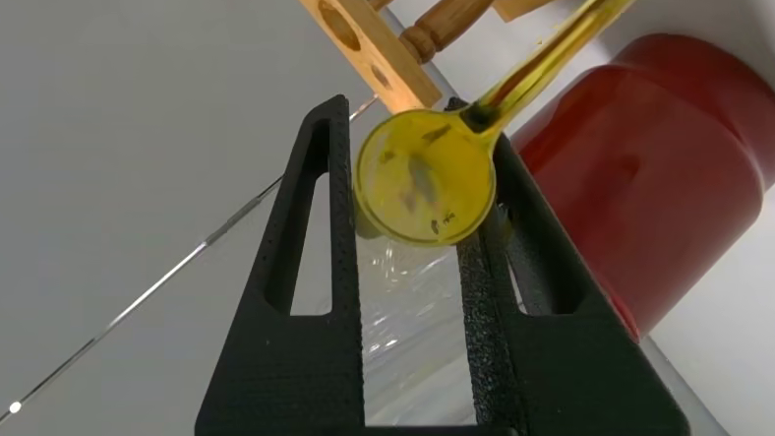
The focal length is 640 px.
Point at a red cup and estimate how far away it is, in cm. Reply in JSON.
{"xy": [661, 145], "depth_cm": 19.8}
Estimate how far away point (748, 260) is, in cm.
28.9
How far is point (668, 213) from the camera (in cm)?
19.3
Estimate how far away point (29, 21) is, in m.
0.395
